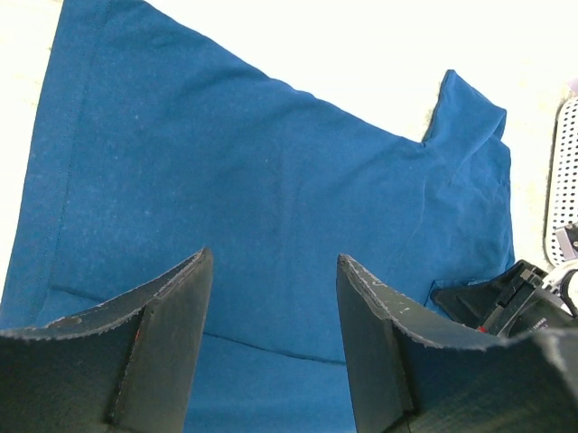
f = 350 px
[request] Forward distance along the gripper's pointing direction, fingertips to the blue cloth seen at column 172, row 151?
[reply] about 14.1 centimetres
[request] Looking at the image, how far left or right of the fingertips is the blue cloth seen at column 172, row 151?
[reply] left by 8.9 centimetres
